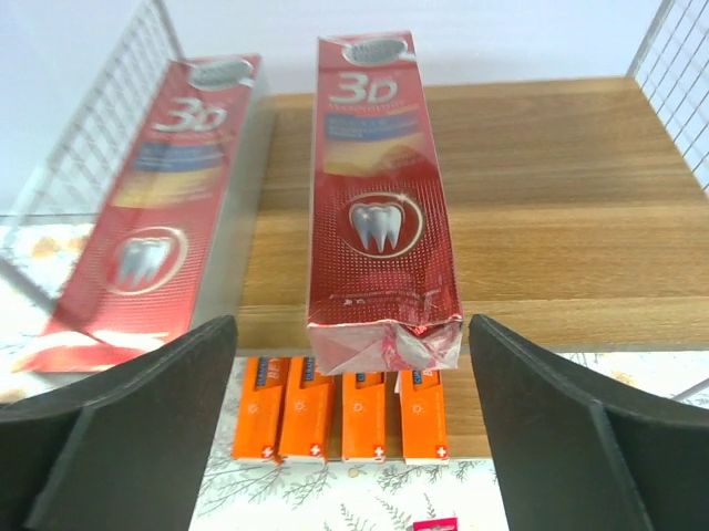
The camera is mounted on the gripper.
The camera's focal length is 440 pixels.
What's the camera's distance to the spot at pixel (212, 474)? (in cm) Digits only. 39.1
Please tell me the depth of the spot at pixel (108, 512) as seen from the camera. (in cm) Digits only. 7.5
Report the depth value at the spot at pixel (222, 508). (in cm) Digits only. 37.6
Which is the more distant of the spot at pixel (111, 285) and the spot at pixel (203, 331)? spot at pixel (111, 285)
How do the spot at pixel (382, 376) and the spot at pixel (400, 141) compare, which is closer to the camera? spot at pixel (400, 141)
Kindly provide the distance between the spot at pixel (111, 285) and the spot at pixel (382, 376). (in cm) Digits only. 27.0
